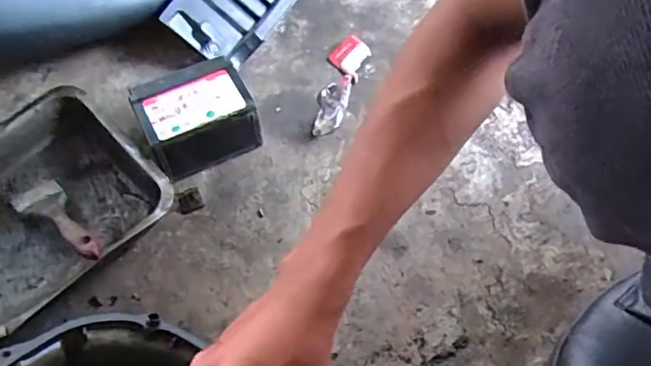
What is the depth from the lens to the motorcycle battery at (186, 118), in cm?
57.2
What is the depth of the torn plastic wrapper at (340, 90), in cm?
63.8
